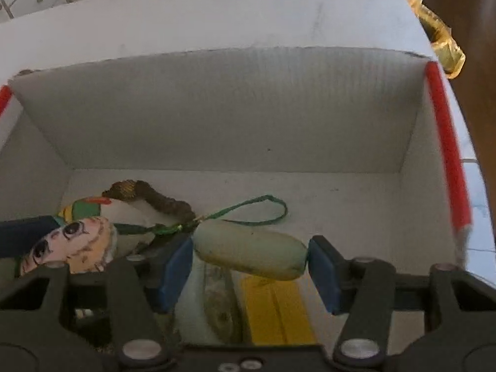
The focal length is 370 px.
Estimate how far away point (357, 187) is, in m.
0.251
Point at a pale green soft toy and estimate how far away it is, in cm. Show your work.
Pixel: (250, 255)
Edges: (244, 273), (254, 227)
Size in the image = sqrt((254 - 244)**2 + (273 - 227)**2) = 47 px
Real size ~ 1.9 cm
Depth = focal length * real size / size in the image = 370 * 1.9 / 47 = 15.0 cm
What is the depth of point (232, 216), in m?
0.253
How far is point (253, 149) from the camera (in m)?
0.251
